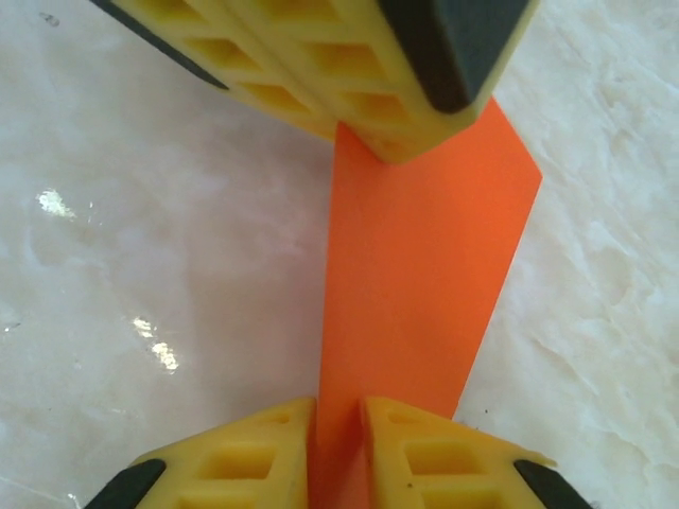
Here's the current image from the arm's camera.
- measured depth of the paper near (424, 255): 119 mm
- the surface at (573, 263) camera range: 170 mm
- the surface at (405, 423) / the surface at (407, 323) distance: 38 mm
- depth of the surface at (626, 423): 153 mm
